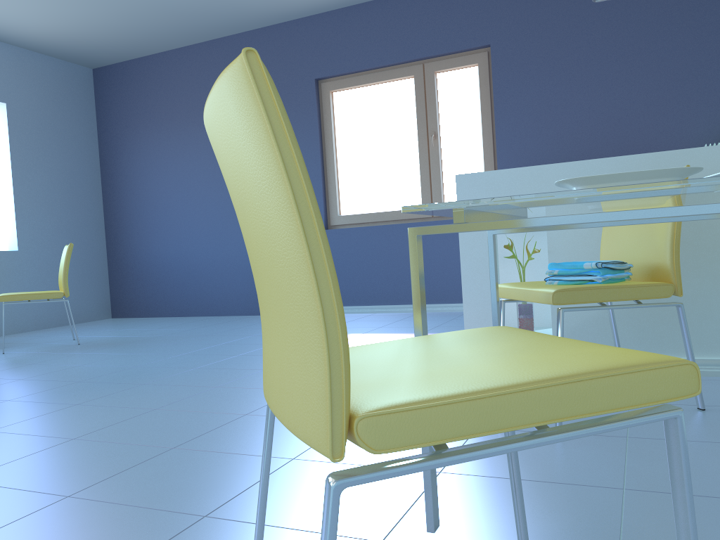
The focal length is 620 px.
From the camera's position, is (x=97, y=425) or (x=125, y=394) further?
(x=125, y=394)

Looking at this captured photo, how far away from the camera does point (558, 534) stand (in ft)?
3.58

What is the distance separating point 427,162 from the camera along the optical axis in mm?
4896

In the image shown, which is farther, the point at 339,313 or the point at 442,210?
the point at 442,210

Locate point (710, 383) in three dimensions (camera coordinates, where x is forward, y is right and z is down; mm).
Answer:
(2082, 1170, 379)

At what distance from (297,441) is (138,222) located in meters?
4.87

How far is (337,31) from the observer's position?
5.10 metres

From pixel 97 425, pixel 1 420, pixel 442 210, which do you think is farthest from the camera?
pixel 1 420

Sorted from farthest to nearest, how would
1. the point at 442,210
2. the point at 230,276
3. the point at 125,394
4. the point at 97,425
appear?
1. the point at 230,276
2. the point at 125,394
3. the point at 97,425
4. the point at 442,210

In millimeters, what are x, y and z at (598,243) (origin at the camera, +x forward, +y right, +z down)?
(2315, 884, -98)

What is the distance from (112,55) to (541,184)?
4.89 m

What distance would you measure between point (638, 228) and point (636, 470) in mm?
837

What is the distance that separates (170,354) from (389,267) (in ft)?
6.73

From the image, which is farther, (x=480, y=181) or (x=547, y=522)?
(x=480, y=181)

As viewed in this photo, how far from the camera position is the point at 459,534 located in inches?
43.9

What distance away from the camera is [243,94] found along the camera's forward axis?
0.56 meters

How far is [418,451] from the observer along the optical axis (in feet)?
5.19

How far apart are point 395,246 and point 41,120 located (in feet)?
11.3

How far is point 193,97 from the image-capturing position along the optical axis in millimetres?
5732

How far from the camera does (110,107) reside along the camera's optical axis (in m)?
6.15

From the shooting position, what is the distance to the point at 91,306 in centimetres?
608

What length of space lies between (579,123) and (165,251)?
3.84m

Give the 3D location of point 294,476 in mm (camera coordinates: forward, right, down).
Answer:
(1463, -154, 484)
